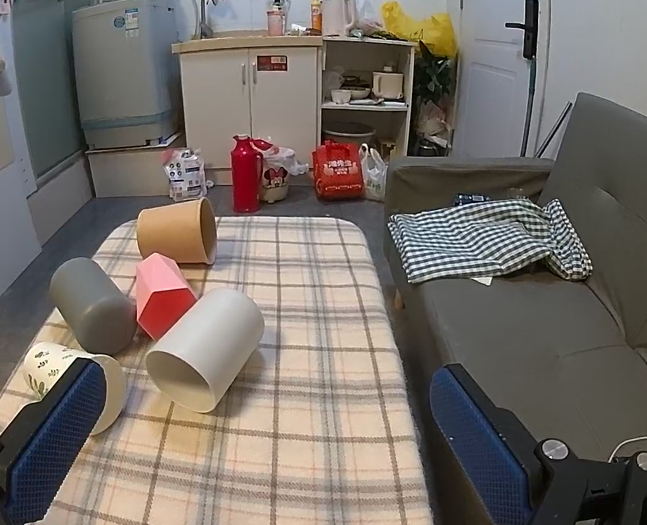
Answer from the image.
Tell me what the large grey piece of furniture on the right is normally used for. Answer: Sitting or lounging on.
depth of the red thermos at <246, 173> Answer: around 169.7 centimeters
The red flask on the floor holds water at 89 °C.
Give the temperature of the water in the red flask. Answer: 89 °C
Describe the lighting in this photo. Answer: The room is evenly and fairly brightly lit, with no harsh shadows.
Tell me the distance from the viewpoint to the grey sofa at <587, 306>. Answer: around 77.7 centimeters
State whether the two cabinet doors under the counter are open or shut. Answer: The two cabinet doors are shut.
